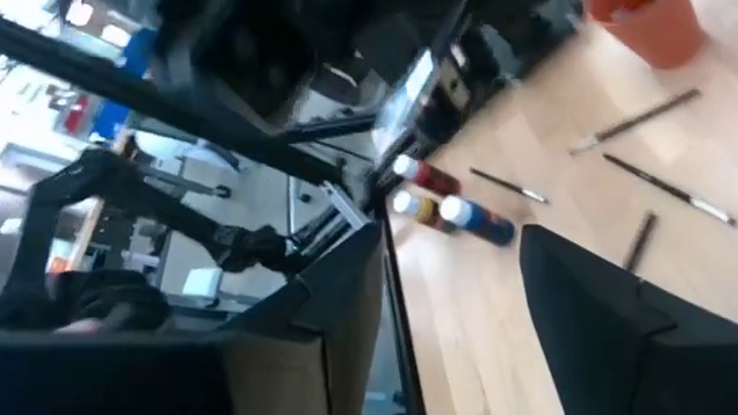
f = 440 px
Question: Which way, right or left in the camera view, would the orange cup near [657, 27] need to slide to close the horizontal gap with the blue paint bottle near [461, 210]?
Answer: Left.

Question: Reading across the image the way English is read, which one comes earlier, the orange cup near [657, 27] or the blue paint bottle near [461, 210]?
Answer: The blue paint bottle.

